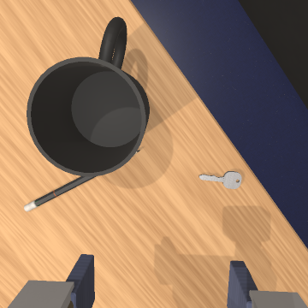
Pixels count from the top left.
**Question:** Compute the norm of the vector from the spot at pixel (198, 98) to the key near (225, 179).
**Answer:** 91 mm

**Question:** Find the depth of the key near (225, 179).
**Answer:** 306 mm

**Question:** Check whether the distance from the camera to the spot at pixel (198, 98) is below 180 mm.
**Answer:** Nope

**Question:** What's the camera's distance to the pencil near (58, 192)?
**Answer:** 308 mm

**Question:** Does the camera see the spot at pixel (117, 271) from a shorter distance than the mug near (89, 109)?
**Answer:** Nope

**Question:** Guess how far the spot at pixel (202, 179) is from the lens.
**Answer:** 307 mm

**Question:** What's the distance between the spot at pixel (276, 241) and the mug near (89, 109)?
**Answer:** 255 mm

